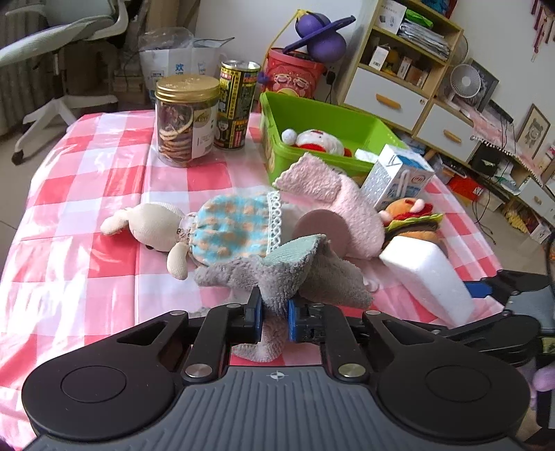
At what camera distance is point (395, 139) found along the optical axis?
420mm

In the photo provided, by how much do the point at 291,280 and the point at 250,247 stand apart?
96 mm

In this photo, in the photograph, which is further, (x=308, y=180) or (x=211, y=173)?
(x=211, y=173)

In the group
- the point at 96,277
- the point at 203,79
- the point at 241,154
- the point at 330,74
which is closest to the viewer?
the point at 96,277

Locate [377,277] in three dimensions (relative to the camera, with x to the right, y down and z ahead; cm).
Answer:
(11.2, 4.8, 27.2)

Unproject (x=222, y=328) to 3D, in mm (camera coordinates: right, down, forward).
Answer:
(-18, 31, 81)

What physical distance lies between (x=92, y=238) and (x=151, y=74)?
0.969m

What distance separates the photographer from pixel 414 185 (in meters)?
0.283

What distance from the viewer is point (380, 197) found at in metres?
0.288

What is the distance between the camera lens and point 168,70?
0.823m

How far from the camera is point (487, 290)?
19.6 centimetres

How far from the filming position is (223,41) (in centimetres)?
92.3

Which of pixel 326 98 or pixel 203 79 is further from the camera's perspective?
pixel 326 98

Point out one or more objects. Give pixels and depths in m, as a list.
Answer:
- blue dress (207, 229): 0.208 m
- grey fleece cloth (295, 274): 0.126 m
- cookie jar (187, 118): 0.273 m
- tin can (235, 104): 0.317 m
- red-white plush (317, 141): 0.327 m

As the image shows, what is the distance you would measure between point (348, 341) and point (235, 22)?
1424 millimetres

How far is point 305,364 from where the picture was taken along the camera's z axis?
0.632ft

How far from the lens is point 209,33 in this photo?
101.2cm

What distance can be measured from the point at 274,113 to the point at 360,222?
11.49 inches
